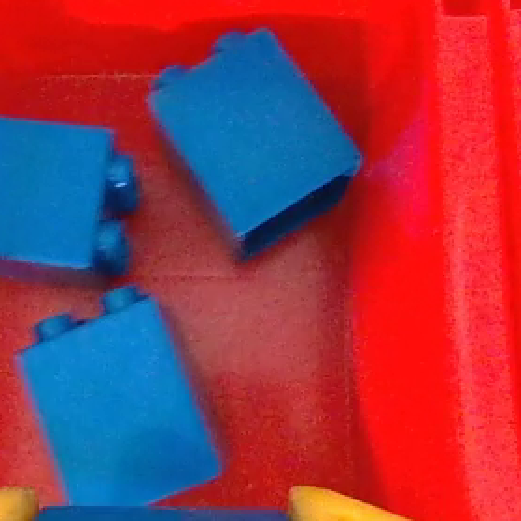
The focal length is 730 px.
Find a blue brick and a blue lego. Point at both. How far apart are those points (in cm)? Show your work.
Blue brick: pixel (107, 380), depth ~ 14.8 cm
Blue lego: pixel (256, 137), depth ~ 15.8 cm
Difference across the image ~ 6.0 cm
Depth difference = 15.8 - 14.8 = 1.0 cm
Straight-line distance = sqrt(difference across the image**2 + depth difference**2) = sqrt(6.0**2 + 1.0**2) = 6.1 cm
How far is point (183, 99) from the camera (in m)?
0.162
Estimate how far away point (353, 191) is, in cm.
17.5
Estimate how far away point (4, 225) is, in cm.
15.8
